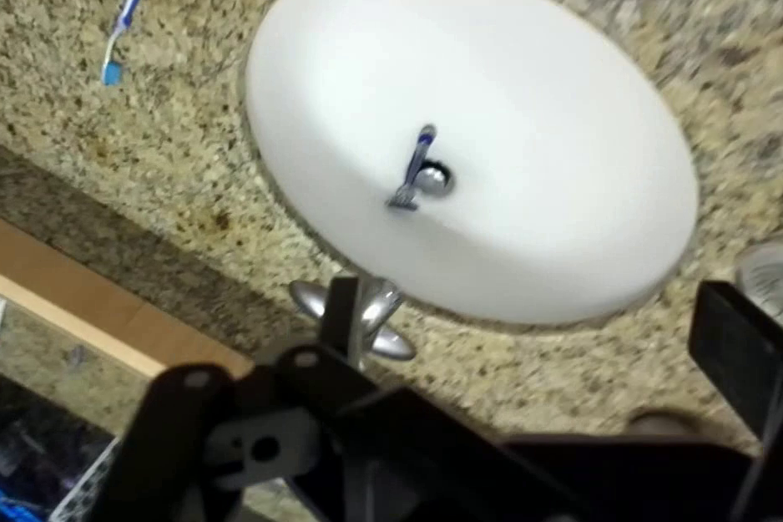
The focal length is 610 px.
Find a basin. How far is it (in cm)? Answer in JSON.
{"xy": [406, 43], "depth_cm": 47.4}
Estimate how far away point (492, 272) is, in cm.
60.1
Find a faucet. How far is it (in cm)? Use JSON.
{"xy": [380, 298], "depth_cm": 55.2}
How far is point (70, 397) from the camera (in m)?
1.02
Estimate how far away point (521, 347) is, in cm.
63.6
